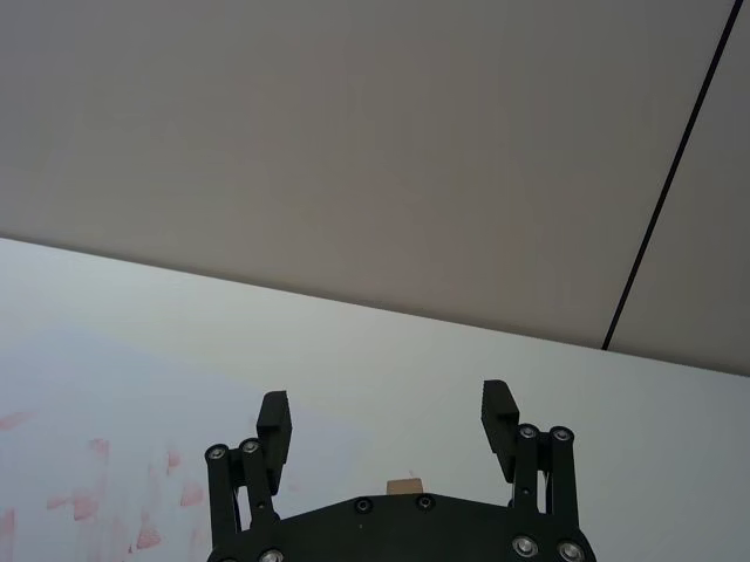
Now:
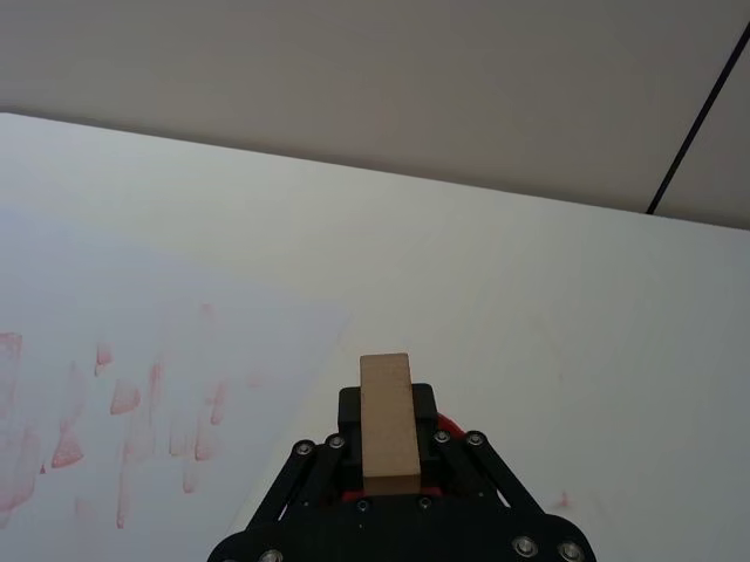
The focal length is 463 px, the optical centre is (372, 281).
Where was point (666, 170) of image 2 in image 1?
[611, 316]
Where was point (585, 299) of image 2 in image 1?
[552, 419]
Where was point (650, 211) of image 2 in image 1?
[605, 347]
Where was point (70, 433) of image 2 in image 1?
[150, 521]
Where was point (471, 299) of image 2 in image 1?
[462, 418]
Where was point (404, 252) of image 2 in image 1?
[409, 378]
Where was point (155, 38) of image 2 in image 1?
[221, 208]
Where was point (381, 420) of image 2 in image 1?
hidden
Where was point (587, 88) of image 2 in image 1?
[544, 257]
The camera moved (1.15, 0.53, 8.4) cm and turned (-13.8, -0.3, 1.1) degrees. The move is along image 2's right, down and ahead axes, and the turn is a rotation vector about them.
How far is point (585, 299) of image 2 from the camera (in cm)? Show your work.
Match in image 1: (552, 419)
Lens distortion: small
Corrected for the turn = (552, 419) rotated by (13.8, 0.3, -1.1) degrees = (549, 300)
Shift in x = 549 − 585 = -36 px
Pixels from centre = 549 − 372 = 177 px
Depth = (focal length × move right − pixels from centre × move ahead) ÷ shift = (463 × 1.15 − 177 × 8.4) ÷ (-36) = (532.45 − 1486.8) ÷ (-36) = -954.35 ÷ (-36) = 26.5 cm
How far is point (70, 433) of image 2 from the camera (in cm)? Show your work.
Match in image 1: (150, 521)
Lens distortion: small
Corrected for the turn = (150, 521) rotated by (13.8, 0.3, -1.1) degrees = (175, 396)
Shift in x = 175 − 70 = 105 px
Pixels from centre = 175 − 372 = -197 px
Depth = (focal length × move right − pixels from centre × move ahead) ÷ shift = (463 × 1.15 − (-197) × 8.4) ÷ 105 = (532.45 − (-1654.8)) ÷ 105 = 2187.25 ÷ 105 = 20.8 cm
